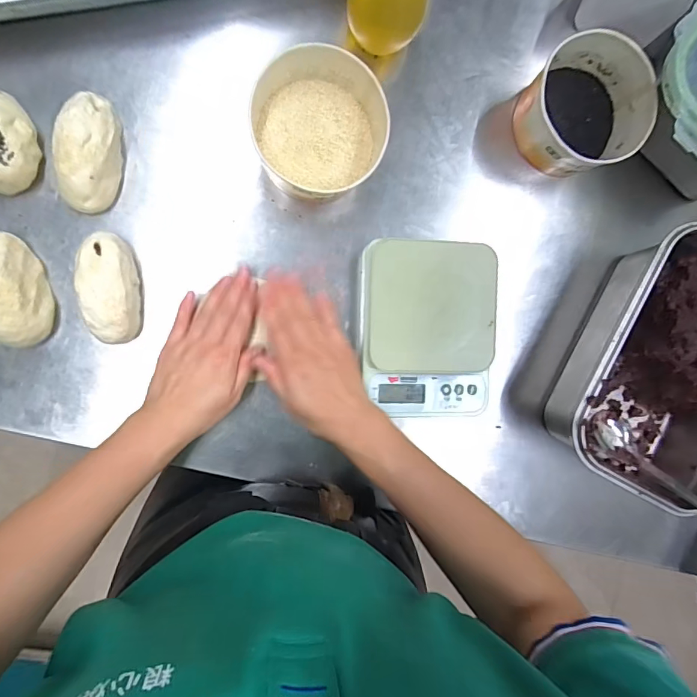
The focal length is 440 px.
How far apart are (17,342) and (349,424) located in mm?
318

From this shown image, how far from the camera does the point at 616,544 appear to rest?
21.89 inches

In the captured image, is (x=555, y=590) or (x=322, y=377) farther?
(x=322, y=377)

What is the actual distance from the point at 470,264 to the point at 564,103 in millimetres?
228

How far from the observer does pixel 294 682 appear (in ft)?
0.607

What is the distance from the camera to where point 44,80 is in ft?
1.432

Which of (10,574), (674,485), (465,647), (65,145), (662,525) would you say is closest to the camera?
(465,647)

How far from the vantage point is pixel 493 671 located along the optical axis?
0.232 m

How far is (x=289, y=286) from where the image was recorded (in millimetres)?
436

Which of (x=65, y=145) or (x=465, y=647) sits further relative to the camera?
(x=65, y=145)

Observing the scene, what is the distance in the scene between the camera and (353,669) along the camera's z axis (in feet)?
0.628

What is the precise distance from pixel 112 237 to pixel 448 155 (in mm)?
370

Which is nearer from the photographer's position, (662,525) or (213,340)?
(213,340)

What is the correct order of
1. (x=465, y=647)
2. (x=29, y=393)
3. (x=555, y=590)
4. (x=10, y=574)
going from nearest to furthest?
(x=465, y=647)
(x=10, y=574)
(x=555, y=590)
(x=29, y=393)

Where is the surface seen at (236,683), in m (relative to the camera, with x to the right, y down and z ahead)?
(-0.046, 0.137, 0.179)

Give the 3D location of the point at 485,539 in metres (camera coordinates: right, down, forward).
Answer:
(0.113, 0.156, 0.359)

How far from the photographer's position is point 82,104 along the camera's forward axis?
15.63 inches

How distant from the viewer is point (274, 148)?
1.447 feet

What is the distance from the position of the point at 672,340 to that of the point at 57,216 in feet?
2.172

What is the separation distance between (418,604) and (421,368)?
0.256 metres

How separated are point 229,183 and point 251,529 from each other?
1.243 ft

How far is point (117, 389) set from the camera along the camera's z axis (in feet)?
1.507

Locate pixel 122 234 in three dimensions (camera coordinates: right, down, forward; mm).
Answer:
(-230, -116, 446)
